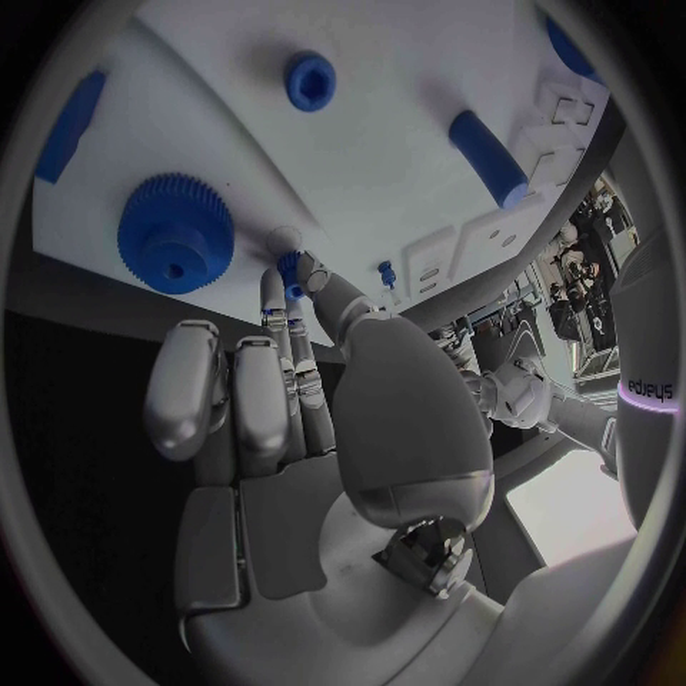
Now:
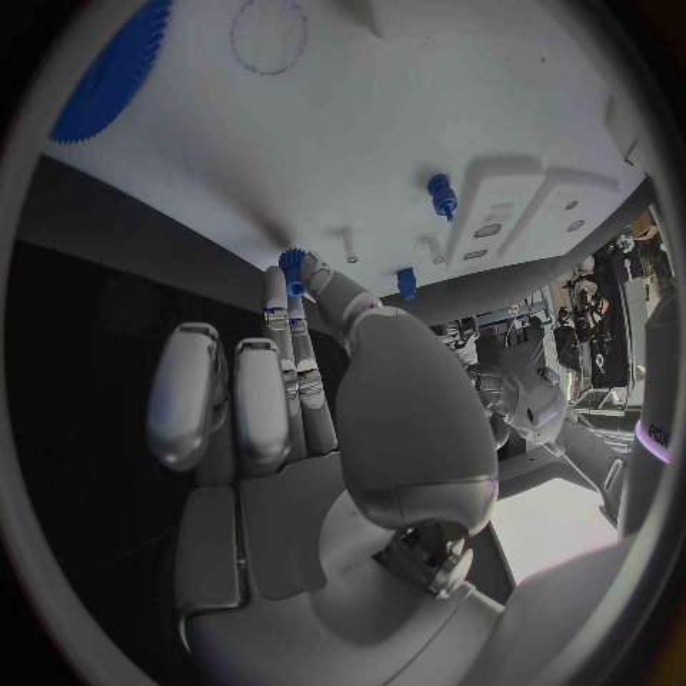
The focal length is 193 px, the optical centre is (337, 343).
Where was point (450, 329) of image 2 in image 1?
[446, 331]
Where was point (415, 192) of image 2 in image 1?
[370, 273]
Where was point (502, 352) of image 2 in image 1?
[495, 343]
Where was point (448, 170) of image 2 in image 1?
[387, 257]
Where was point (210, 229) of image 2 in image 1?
[246, 318]
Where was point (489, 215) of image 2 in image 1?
[426, 267]
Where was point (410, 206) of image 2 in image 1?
[369, 279]
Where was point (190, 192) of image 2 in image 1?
[237, 303]
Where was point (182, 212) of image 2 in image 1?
[230, 312]
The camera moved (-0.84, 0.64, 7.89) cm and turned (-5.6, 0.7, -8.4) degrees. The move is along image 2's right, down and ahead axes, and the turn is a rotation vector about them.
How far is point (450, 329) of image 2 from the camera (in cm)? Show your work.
In image 1: (446, 331)
Lens distortion: too large to triangulate
Depth by eye ≈ 152.5 cm
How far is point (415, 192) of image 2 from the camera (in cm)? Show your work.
In image 1: (370, 273)
Lens distortion: too large to triangulate
Depth by eye ≈ 9.9 cm
